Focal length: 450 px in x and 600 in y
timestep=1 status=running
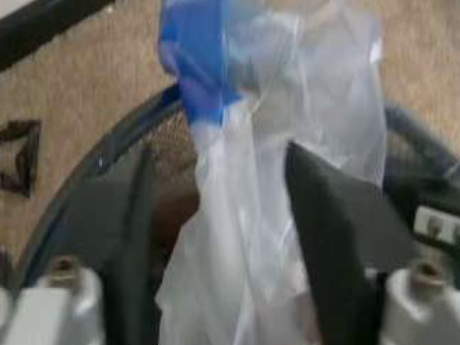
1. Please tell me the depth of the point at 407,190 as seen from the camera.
0.219m, roughly.
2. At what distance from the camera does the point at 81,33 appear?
0.496m or so.
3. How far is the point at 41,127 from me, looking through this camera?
Somewhere near 0.451m.
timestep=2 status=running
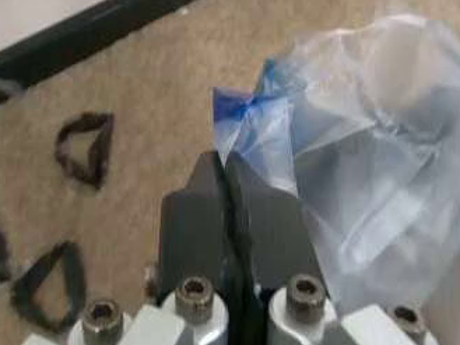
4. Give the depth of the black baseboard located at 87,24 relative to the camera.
Close to 0.434m.
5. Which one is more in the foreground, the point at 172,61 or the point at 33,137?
That would be the point at 33,137.
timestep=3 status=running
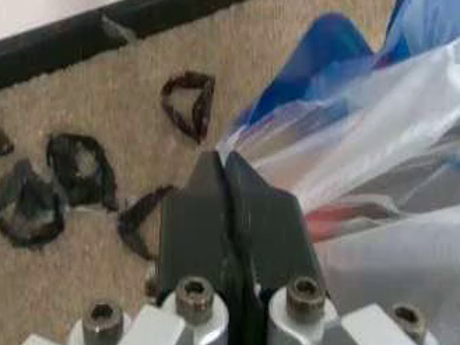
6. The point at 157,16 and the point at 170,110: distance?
About 0.076m, straight-line.
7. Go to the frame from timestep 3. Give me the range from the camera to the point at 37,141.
Roughly 0.422m from the viewpoint.
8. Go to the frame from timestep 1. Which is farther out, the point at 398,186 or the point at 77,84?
It would be the point at 77,84.
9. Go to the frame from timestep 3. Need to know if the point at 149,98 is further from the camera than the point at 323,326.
Yes
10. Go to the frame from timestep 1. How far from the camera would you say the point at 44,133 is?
The camera is 0.450m from the point at 44,133.
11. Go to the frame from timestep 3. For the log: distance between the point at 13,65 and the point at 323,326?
Estimated: 0.398m.
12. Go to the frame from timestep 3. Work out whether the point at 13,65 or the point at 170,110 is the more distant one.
My answer is the point at 170,110.
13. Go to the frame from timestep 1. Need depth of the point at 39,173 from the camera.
It's 0.436m away.
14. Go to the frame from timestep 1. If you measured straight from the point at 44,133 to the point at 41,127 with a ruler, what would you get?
Around 0.005m.
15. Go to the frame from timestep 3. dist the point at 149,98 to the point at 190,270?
approx 0.390m
